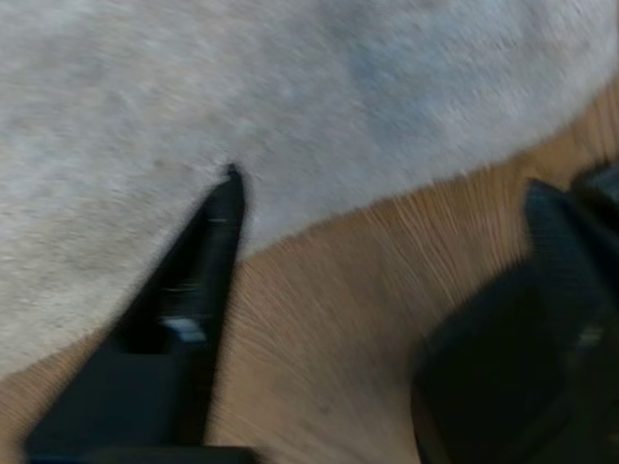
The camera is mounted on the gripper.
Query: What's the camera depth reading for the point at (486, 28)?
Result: 33.9 cm or so.
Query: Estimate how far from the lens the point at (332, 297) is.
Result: Close to 50.6 cm.
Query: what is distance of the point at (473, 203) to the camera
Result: Somewhere near 47.6 cm.
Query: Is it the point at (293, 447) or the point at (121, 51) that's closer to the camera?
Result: The point at (121, 51), by the look of it.
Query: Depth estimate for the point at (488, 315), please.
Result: Roughly 52.9 cm from the viewpoint.
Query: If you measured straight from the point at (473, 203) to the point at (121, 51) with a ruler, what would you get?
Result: I get 31.7 cm.
